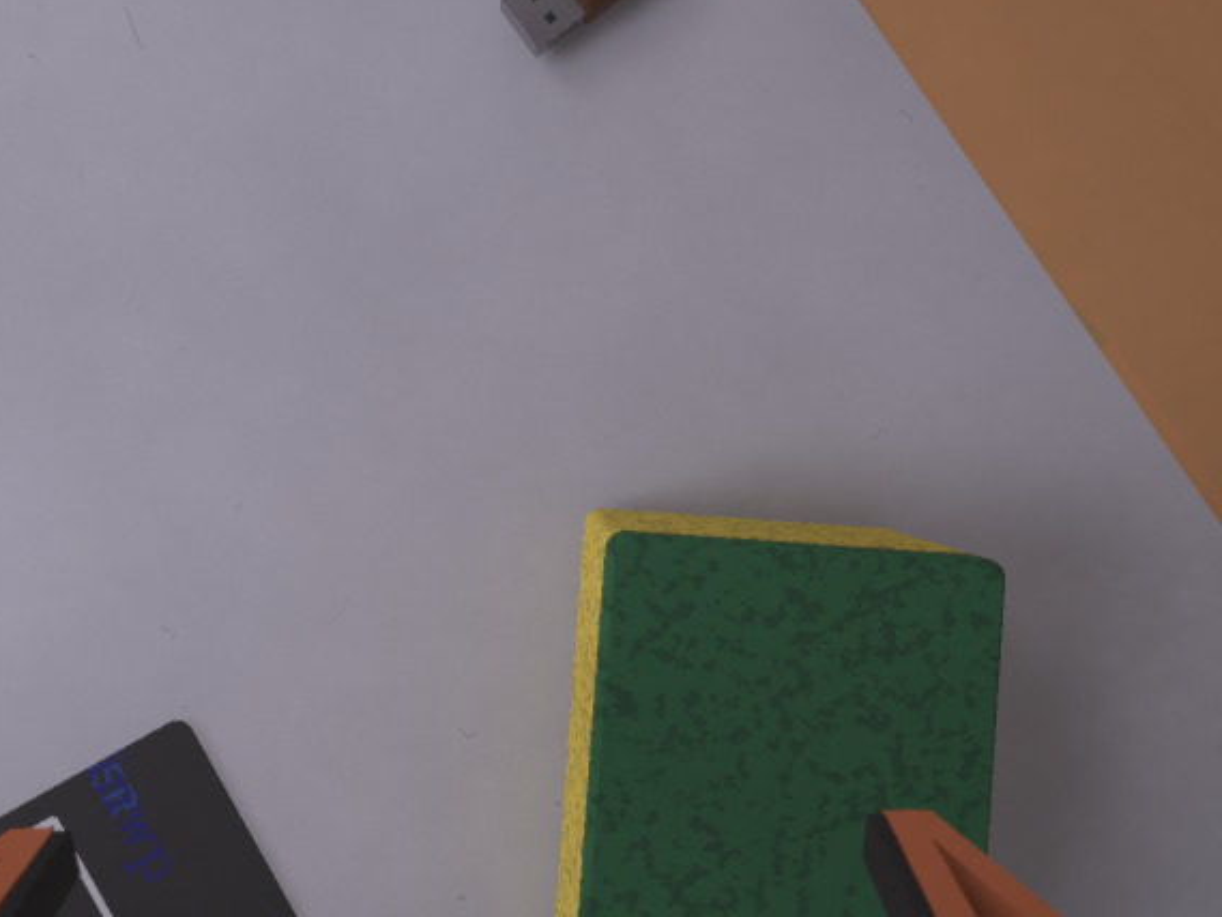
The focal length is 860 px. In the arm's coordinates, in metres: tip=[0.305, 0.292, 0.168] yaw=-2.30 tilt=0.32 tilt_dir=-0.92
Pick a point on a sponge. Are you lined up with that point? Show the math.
Sponge: at (767, 711)
Where the gripper would land: (482, 634)
Error right in the picture ≈ 0.044 m
Error up in the picture ≈ -0.003 m
Picture right, in the arm's axes = (cos(yaw), sin(yaw)) = (cos(-2.30), sin(-2.30)) = (-0.666, -0.746)
Picture up, in the arm's axes = (-sin(yaw), cos(yaw)) = (0.746, -0.666)
Move = error right × picture right + error up × picture up = 0.044 × (-0.666, -0.746) + (-0.003) × (0.746, -0.666) = (-0.032, -0.031) m
Target = tip + move = (0.305, 0.292) + (-0.032, -0.031) = (0.273, 0.261) m
Length of the move = √((-0.032)² + (-0.031)²) = 0.045 m
Lined up (within 0.02 m)? 0.045 ≥ 0.02, so no
